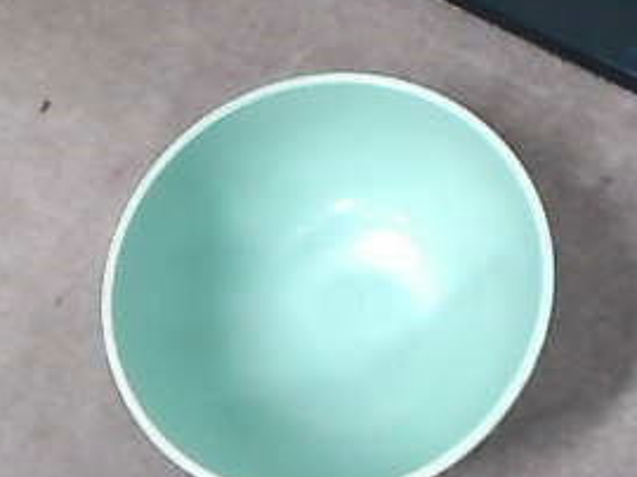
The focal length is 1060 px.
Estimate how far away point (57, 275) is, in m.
0.37
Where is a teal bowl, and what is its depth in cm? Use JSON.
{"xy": [331, 289], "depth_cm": 33.5}
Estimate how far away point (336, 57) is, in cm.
36.3
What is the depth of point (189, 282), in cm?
32.7
